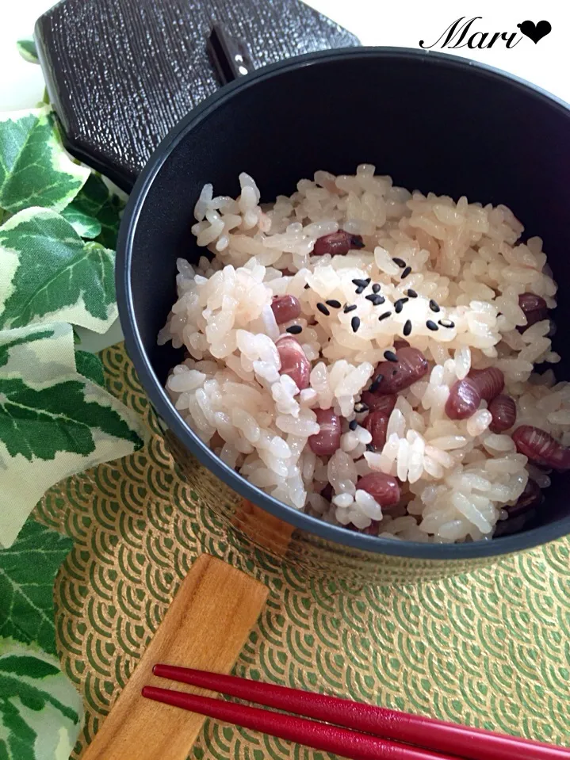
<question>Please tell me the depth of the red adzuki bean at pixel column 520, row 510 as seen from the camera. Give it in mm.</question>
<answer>234 millimetres</answer>
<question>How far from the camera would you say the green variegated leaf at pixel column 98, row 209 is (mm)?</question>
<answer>280 millimetres</answer>
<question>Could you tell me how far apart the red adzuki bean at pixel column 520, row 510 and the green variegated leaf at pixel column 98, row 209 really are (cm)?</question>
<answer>13.1 centimetres</answer>
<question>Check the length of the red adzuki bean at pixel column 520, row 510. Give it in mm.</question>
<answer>14 millimetres</answer>
